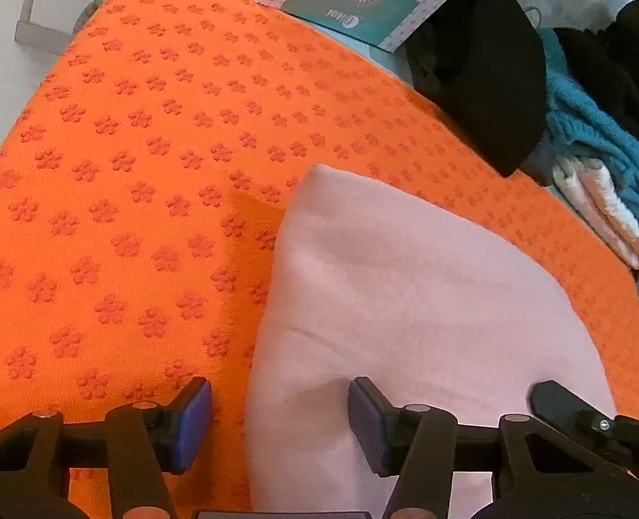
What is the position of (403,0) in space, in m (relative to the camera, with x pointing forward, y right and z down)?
(0.347, 0.076, -0.224)

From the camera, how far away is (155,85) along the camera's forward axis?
21.9 cm

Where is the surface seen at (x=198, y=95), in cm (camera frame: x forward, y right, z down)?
(23.2, -6.5, -9.1)

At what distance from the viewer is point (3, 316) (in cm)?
13.0

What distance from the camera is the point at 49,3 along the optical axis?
37.36 inches

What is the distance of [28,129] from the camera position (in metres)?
0.165

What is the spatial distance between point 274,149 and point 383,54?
0.729ft

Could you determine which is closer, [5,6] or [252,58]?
[252,58]

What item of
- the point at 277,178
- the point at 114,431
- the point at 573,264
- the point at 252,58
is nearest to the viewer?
the point at 114,431

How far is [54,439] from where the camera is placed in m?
0.075

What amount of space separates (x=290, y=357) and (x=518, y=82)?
378 mm

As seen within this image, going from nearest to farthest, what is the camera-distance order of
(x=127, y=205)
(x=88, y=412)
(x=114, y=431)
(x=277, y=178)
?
(x=114, y=431) → (x=88, y=412) → (x=127, y=205) → (x=277, y=178)

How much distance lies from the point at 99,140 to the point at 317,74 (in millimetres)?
178

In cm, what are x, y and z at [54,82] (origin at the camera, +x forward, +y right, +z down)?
(18.4, -12.7, -8.9)

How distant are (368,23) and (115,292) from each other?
0.324 m

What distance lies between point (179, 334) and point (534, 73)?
1.464 feet

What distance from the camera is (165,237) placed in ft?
0.605

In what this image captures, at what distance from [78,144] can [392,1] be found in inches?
11.54

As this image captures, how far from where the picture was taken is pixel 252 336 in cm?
18.9

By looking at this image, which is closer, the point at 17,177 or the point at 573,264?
the point at 17,177

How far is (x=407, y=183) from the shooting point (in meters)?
0.313

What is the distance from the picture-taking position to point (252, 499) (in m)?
0.146

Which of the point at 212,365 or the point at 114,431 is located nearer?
the point at 114,431
